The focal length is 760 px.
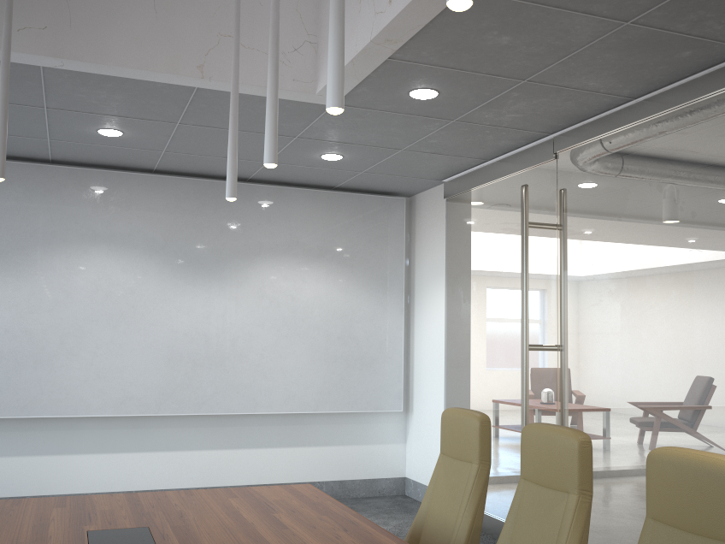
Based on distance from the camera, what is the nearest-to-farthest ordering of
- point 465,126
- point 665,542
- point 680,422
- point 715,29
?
point 665,542 < point 715,29 < point 680,422 < point 465,126

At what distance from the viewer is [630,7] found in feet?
12.9

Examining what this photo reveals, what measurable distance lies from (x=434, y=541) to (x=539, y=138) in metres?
3.77

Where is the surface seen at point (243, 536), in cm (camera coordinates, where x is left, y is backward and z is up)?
(52, -330, -115)

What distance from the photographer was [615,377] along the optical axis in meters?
5.50

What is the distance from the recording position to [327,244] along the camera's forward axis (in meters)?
8.48

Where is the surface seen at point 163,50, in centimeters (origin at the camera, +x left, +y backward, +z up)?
(131, -500, 146)

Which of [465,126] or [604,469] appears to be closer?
[604,469]

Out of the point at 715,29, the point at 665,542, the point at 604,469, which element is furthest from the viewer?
the point at 604,469

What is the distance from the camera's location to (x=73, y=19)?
4813mm

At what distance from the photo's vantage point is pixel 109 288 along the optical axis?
7.61m

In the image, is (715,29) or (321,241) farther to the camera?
(321,241)

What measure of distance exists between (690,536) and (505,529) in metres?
1.04

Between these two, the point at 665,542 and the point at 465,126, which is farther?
the point at 465,126

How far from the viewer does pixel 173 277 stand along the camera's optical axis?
25.7 feet

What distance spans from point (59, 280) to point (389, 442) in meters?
4.03

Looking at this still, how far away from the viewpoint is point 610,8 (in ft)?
13.0

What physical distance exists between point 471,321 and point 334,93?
490 cm

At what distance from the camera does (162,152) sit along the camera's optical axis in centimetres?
717

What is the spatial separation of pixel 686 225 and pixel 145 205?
5207 millimetres

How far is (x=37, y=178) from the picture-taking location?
293 inches

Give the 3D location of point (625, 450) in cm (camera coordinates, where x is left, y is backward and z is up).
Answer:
(-186, -536, -126)

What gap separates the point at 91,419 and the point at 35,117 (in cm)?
314
